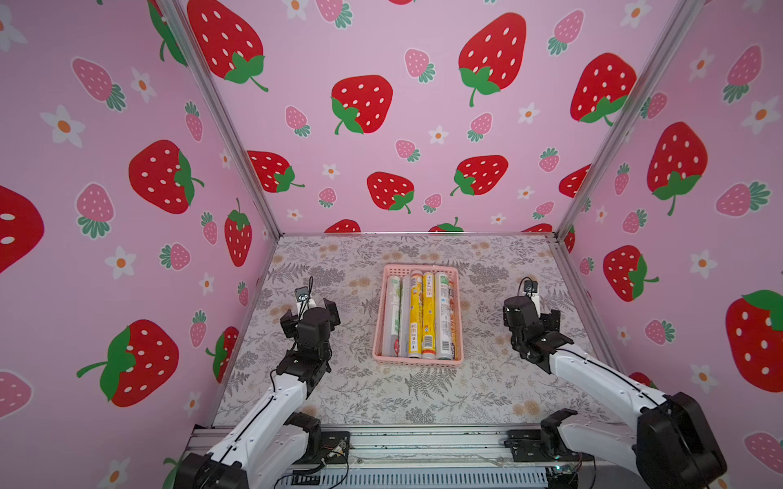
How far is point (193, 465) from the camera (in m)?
0.41
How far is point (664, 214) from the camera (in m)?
0.77
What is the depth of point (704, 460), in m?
0.42
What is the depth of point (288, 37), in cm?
75.7
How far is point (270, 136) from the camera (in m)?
0.94
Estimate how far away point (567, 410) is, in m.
0.69
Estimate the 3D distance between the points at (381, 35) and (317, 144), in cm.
37.1
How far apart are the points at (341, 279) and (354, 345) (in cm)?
26.5
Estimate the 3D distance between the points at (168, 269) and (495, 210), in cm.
106.9
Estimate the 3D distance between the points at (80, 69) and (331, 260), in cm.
77.0
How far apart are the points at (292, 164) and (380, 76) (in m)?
0.42
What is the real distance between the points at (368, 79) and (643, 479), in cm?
103.5
